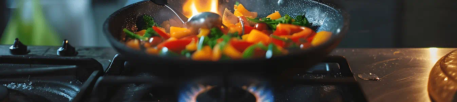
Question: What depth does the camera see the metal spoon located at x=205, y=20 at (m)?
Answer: ~0.575 m

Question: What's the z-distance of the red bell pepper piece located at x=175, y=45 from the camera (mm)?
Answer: ~501 mm

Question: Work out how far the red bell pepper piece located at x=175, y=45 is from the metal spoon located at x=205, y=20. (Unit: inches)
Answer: ~3.4 in

